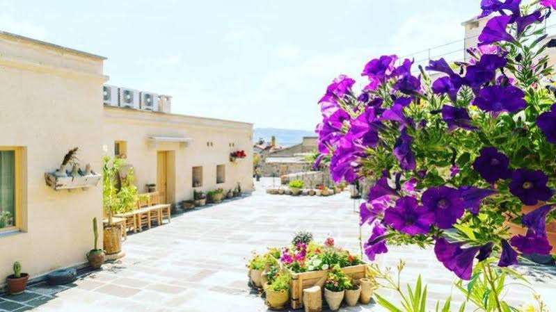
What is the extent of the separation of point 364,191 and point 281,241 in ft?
27.8

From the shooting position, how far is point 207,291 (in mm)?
6762

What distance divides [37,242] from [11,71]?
3.17 m

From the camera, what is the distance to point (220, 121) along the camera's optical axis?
1986 centimetres

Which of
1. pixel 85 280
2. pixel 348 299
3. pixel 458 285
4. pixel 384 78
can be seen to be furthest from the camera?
pixel 85 280

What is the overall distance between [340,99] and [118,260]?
28.4 feet

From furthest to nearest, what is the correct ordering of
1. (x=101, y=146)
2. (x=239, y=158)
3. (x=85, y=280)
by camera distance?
(x=239, y=158) → (x=101, y=146) → (x=85, y=280)

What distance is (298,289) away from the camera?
597 cm

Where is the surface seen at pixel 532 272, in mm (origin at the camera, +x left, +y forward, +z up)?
(-5105, 7805, -2343)

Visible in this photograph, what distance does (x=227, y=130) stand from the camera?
20.5m

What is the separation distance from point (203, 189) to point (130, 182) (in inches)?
249

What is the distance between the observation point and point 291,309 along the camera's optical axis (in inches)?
236

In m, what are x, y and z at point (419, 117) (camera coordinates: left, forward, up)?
(-0.40, 1.10, 0.11)

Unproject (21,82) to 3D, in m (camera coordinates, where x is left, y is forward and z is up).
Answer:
(4.67, 7.08, 1.34)

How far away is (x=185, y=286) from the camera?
702cm

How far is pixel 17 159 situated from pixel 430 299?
302 inches

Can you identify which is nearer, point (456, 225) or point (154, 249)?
point (456, 225)

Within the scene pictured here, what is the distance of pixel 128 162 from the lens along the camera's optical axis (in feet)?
45.1

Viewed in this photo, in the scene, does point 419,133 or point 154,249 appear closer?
point 419,133

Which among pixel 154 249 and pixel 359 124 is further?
pixel 154 249

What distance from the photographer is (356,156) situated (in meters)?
1.21

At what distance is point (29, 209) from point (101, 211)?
1.65 m

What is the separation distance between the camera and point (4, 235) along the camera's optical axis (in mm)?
6832
